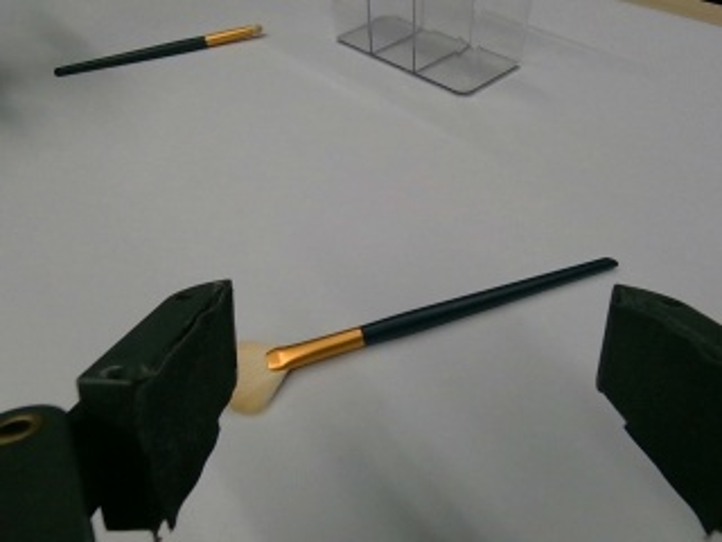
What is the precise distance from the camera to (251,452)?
0.522 feet

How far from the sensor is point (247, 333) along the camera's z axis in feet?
0.628

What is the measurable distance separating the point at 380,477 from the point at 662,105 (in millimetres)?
262

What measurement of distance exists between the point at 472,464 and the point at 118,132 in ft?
0.910

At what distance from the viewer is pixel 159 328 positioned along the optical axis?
3.00 inches

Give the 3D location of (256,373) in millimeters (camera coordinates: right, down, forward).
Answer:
(-37, 37, 176)

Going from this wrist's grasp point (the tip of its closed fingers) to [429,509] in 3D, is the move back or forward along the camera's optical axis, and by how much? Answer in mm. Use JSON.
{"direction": "forward", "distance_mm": 31}

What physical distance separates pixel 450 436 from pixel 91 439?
11.7 centimetres

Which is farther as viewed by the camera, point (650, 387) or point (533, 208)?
point (533, 208)

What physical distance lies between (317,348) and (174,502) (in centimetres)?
10.8

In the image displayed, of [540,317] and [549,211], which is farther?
[549,211]

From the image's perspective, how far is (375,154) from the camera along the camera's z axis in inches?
10.38

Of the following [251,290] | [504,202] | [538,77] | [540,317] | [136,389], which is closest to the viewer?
[136,389]

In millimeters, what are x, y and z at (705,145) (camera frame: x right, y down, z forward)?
(177, -65, 248)

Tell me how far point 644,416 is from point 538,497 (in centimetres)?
7.0

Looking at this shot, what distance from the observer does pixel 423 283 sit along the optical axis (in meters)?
0.201

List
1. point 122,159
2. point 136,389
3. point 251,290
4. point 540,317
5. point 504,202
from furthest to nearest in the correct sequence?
1. point 122,159
2. point 504,202
3. point 251,290
4. point 540,317
5. point 136,389

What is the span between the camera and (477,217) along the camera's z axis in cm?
22.4

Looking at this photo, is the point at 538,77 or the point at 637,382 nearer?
the point at 637,382

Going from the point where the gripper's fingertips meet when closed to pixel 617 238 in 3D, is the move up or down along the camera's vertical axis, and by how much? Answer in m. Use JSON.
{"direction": "up", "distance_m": 0.021}

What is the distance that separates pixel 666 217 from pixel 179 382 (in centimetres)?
22.1

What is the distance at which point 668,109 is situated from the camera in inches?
10.72

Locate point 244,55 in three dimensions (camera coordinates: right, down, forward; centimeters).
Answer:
(-8.5, -15.7, 35.8)

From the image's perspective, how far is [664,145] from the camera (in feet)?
0.822

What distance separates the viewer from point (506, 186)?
0.781 feet

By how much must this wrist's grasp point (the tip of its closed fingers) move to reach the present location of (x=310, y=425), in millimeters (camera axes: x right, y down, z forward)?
(-28, 45, 51)

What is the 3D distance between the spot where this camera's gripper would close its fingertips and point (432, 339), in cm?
7.4
